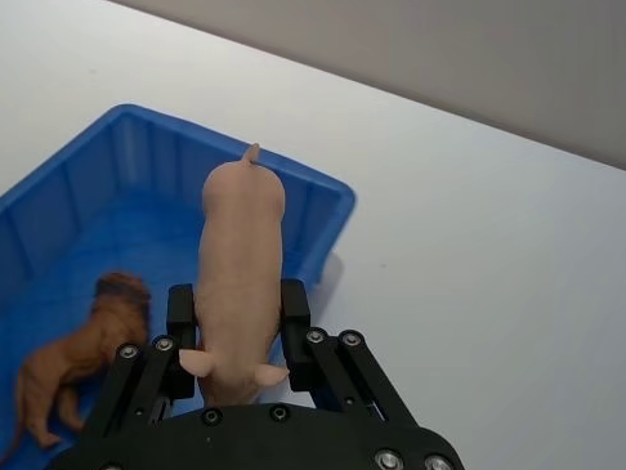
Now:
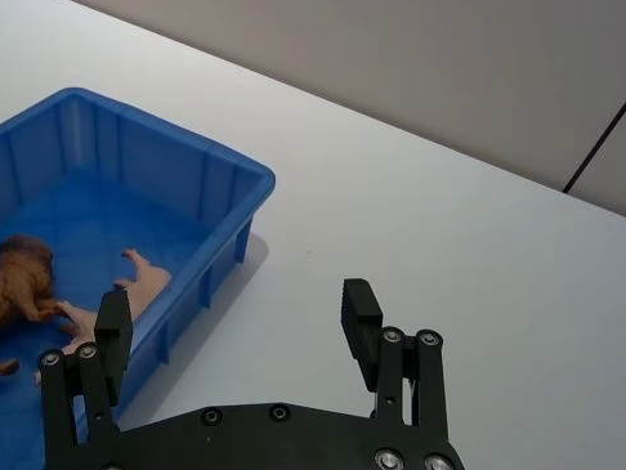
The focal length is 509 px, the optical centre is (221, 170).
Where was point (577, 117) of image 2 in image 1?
out of view
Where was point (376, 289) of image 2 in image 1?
[464, 303]
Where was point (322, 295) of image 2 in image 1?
[408, 314]
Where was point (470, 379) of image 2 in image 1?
[582, 402]
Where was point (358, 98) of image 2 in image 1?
[412, 86]
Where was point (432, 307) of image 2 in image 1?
[526, 320]
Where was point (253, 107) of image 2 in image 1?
[302, 103]
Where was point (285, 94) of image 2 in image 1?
[334, 86]
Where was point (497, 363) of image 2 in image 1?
[608, 382]
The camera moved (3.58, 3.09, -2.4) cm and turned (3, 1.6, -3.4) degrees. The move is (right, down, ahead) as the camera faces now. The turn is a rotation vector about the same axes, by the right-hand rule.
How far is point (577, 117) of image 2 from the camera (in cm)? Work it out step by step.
In image 1: out of view, so can't triangulate
Estimated depth ≈ 44.1 cm
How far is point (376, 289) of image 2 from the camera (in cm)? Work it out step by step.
In image 1: (464, 303)
Lens distortion: small
Corrected for the turn = (464, 303) rotated by (-3, -1.6, 3.4) degrees = (441, 344)
Disparity in x = 441 - 376 = 65 px
Pixels from centre = 441 - 221 = 220 px
Depth = (focal length × move right - pixels from centre × move ahead) / disparity = (509 × 3.58 - 220 × (-2.4)) / 65 = (1822.22 - (-528)) / 65 = 2350.22 / 65 = 36.2 cm
